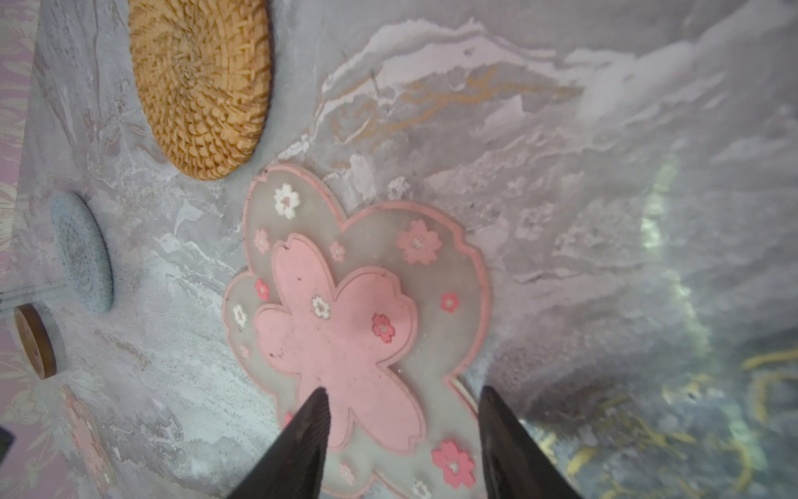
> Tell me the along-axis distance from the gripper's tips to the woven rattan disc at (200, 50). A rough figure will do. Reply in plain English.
The forward distance from the fingertips along the gripper's pointing direction to the woven rattan disc at (200, 50) is 0.09 metres.
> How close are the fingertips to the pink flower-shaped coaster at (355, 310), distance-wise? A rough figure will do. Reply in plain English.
The pink flower-shaped coaster at (355, 310) is located 0.04 metres from the end effector's fingertips.
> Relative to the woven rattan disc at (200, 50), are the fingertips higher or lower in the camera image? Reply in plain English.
In the camera image, the fingertips appear lower than the woven rattan disc at (200, 50).
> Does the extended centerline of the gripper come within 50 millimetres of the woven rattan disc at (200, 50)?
Nope.
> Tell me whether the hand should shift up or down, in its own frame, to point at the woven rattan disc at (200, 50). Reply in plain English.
In the gripper frame, pointing straight at the woven rattan disc at (200, 50) requires the gripper to move up.
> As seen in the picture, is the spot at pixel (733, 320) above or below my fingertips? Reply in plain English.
In the picture, the spot at pixel (733, 320) is above the fingertips.
